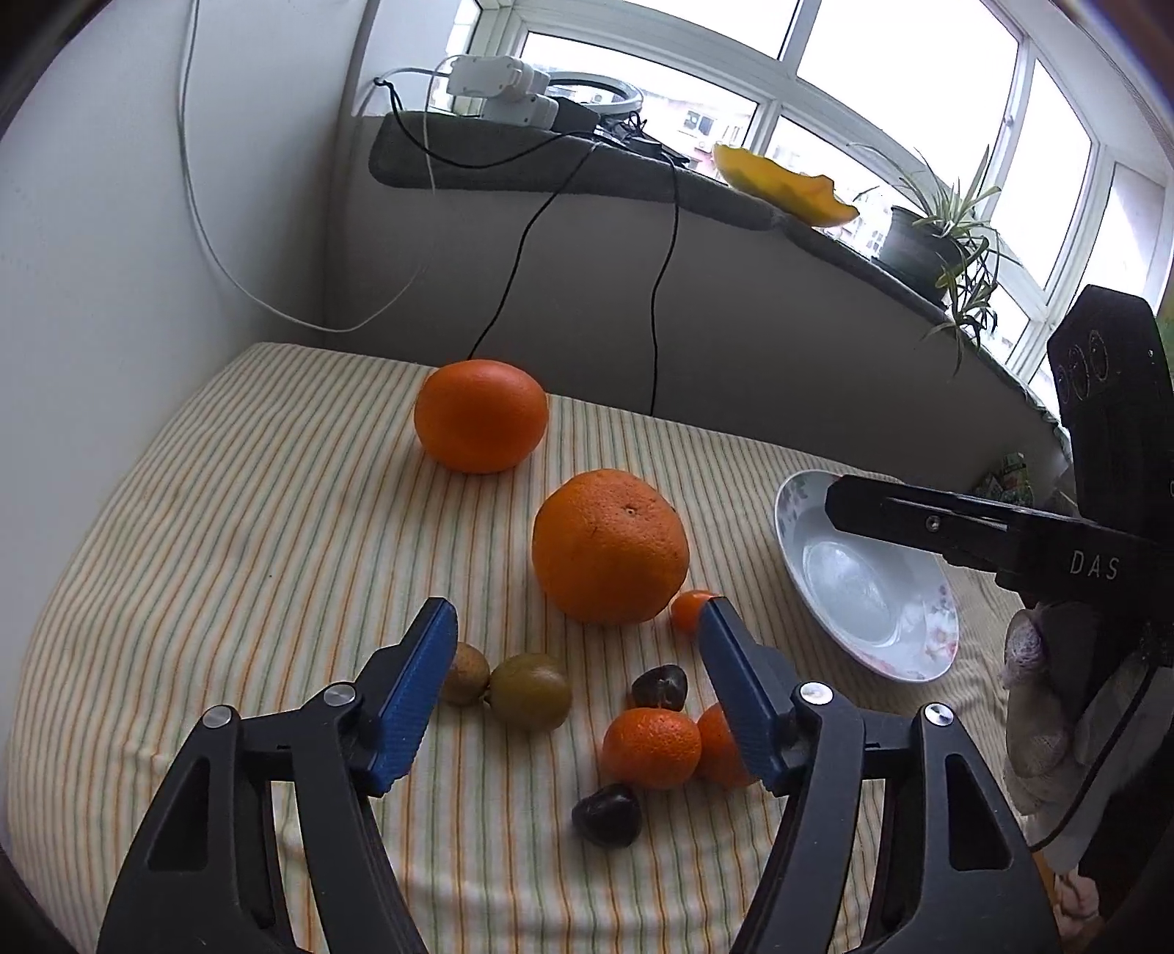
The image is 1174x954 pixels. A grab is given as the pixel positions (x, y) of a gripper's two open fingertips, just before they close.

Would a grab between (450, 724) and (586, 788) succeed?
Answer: No

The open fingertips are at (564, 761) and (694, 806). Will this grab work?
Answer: Yes

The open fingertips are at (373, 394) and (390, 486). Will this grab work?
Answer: No

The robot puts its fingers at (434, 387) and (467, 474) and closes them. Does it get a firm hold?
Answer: Yes

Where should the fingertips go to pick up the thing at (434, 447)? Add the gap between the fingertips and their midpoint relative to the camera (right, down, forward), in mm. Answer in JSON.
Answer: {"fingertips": [[403, 426], [553, 420]], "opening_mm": 89, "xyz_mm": [-55, -37, 251]}

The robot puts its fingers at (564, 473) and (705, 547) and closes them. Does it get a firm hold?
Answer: No

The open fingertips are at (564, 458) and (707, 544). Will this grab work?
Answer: No

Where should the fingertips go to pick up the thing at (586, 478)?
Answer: [[519, 515], [692, 601]]

